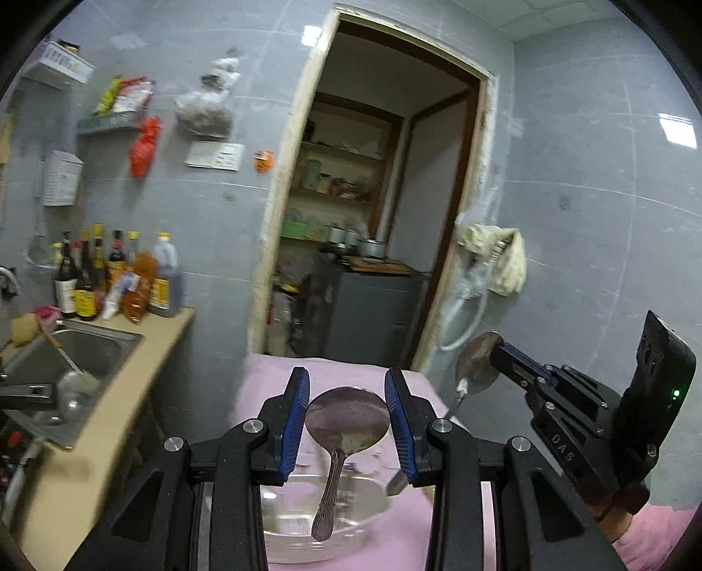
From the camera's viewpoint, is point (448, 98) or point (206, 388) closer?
point (206, 388)

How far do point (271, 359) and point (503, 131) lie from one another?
4.012 ft

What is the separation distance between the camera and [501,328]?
885mm

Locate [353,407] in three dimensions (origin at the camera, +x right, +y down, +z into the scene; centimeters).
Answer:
(0.3, 4.4, 11.1)

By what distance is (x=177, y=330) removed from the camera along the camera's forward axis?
0.661m

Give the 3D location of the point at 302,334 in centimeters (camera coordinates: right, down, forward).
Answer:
(-30.9, 19.7, 187.1)

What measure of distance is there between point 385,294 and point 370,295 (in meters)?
0.083

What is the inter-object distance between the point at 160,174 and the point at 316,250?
157.5 cm

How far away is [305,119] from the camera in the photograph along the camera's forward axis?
0.727 meters

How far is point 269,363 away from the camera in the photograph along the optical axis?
621mm

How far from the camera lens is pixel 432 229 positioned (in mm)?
1450

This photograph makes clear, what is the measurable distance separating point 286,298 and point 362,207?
3.236 ft

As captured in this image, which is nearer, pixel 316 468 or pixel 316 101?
pixel 316 468

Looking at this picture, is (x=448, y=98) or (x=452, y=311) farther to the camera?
(x=448, y=98)

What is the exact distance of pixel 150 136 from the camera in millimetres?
525

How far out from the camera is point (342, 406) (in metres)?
0.111

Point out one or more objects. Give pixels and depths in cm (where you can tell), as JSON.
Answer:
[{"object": "large metal spoon", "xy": [347, 424], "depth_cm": 10.7}, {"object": "pink flowered cloth", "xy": [272, 378], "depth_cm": 57.5}, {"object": "steel bowl", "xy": [295, 543]}, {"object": "doorway", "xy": [373, 220], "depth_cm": 207.6}, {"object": "beige counter", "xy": [110, 422]}, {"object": "steel sink", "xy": [88, 352]}]

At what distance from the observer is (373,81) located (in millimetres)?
1554
